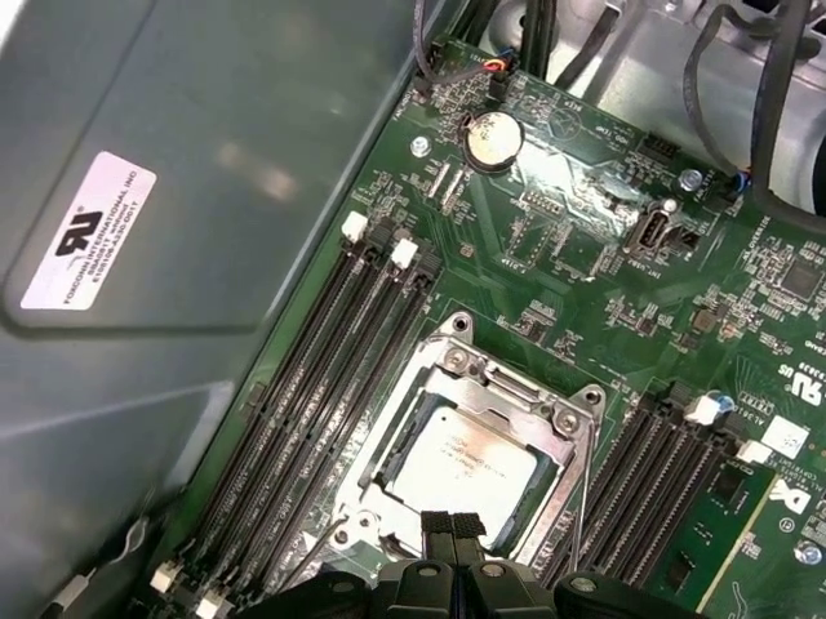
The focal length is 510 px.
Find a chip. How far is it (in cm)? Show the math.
Position in the image: (802, 280)
Edge pixels: (794, 294), (810, 263)
Size in pixels = sqrt((810 - 794)**2 + (294 - 263)**2) = 35 px
Real size ~ 1.2 cm
Distance from the camera = focal length * real size / size in pixels = 510 * 1.2 / 35 = 17.5 cm
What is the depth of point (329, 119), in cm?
15.8
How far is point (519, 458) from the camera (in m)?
0.183
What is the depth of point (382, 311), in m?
0.194
